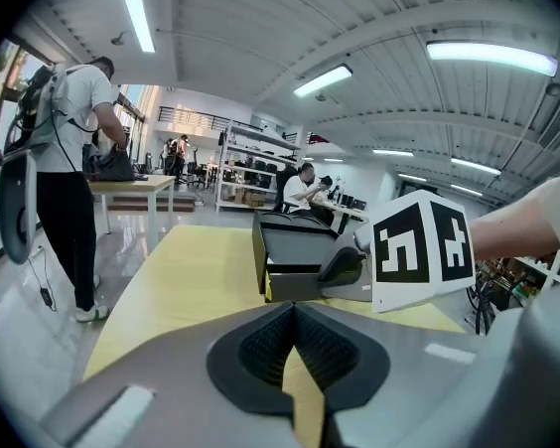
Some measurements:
Range to point 259,96? Report lengths in feet. Answer: 15.9 ft.
what depth is point 193,270 at
Report lengths in feet. Answer: 1.5 ft.
Checking: how far is point 200,301 from point 417,125? Report lengths in feet. Answer: 23.4 ft.
Estimate the real-world distance between point 296,101 and point 277,94. Report lengths in feet. Answer: 2.6 ft.
depth from camera for point 181,223
Report lengths in feet. Answer: 12.6 ft.
How far away does point 296,101 sit from the point where this was shot? Report lengths in feet. Answer: 16.3 ft.
quick check: point 200,301 or point 417,125 closer to cam? Answer: Point 200,301.
Distance of point 277,94 from the lens? Report lengths in feet. Answer: 15.3 ft.
